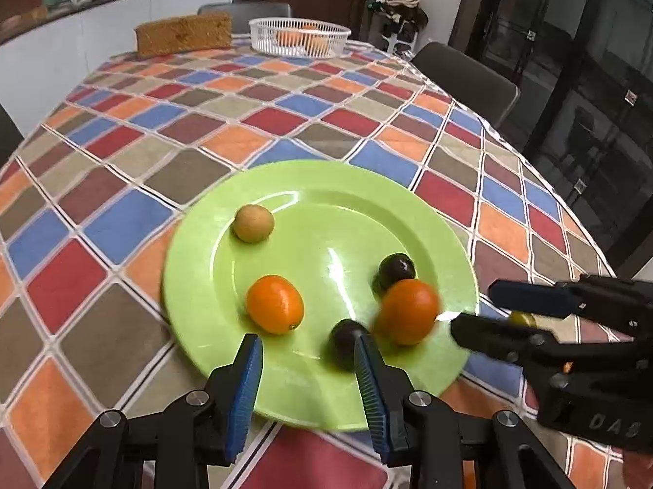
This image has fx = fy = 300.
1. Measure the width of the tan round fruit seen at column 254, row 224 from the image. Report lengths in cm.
Roughly 2.9 centimetres
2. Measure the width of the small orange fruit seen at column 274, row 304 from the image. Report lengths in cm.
Roughly 3.4 centimetres
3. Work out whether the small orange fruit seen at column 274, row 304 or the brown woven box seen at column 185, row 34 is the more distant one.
The brown woven box
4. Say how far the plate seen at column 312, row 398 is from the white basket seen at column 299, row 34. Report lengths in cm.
Roughly 71.6 centimetres
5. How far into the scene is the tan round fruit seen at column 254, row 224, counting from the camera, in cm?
Roughly 20.4 centimetres
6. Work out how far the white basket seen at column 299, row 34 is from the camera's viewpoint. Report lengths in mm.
Roughly 539 millimetres
